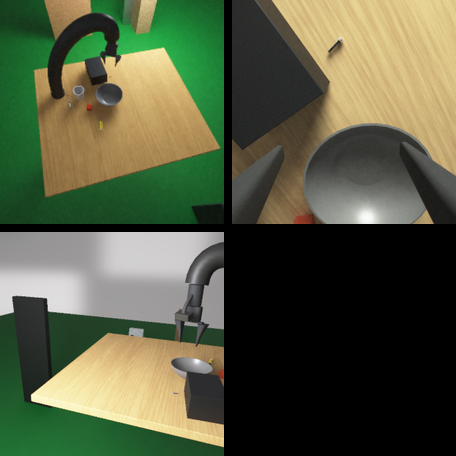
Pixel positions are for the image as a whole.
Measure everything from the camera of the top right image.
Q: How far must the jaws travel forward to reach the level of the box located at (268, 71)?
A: around 103 mm
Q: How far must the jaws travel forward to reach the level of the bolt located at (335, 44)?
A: around 182 mm
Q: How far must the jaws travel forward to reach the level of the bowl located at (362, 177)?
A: around 174 mm
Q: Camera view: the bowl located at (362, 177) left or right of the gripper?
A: right
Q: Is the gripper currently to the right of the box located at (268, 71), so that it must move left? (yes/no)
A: yes
